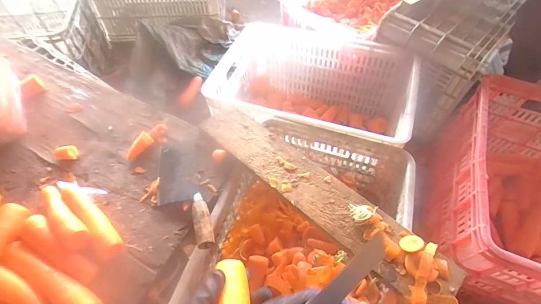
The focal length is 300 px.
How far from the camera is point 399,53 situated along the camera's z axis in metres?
0.826

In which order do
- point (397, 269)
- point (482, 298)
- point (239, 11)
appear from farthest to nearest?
1. point (239, 11)
2. point (482, 298)
3. point (397, 269)

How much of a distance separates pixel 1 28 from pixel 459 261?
1655mm

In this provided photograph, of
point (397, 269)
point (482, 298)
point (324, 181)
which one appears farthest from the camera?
point (482, 298)

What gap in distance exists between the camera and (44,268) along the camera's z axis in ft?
1.508

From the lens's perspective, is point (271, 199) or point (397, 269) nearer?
point (397, 269)

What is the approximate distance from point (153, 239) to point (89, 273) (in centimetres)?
10.4

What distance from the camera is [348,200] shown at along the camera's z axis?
55.6 centimetres

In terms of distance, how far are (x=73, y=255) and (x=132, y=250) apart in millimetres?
85

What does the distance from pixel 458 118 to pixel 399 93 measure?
180 millimetres

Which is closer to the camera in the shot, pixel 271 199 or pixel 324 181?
pixel 324 181

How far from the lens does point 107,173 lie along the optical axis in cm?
60.1

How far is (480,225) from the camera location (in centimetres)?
54.2

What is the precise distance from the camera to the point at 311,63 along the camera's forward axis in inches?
37.53

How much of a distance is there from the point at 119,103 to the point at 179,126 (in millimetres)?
165

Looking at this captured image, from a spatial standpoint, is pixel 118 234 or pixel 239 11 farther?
pixel 239 11

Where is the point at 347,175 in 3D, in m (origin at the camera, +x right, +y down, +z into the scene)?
(0.197, 0.060, 0.764)

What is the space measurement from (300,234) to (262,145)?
8.21 inches

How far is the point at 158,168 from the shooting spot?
0.612 m

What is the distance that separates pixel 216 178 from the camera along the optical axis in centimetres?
60.1

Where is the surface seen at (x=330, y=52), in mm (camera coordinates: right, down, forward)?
(180, -301, 901)

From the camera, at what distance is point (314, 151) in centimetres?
75.2

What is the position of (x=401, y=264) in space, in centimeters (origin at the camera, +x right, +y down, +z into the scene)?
(21.4, 18.4, 48.9)
